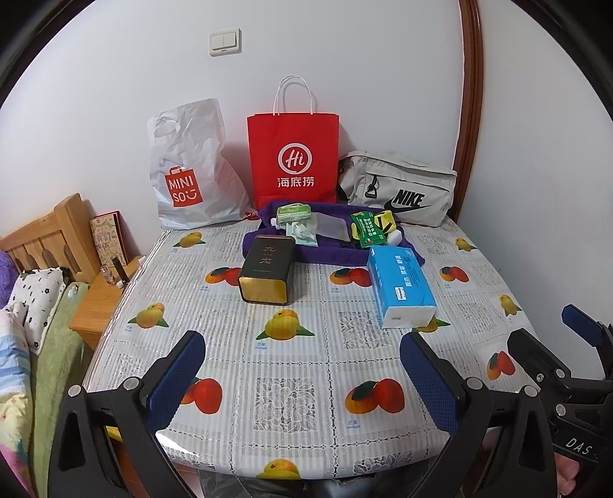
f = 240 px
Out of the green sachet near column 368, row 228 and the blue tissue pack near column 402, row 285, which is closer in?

blue tissue pack

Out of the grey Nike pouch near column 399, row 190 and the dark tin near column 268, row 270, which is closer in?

dark tin

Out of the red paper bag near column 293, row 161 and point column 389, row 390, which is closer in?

point column 389, row 390

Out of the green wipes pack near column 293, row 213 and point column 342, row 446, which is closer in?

point column 342, row 446

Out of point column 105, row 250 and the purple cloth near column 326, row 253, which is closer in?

purple cloth near column 326, row 253

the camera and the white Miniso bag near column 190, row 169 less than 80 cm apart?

Yes.

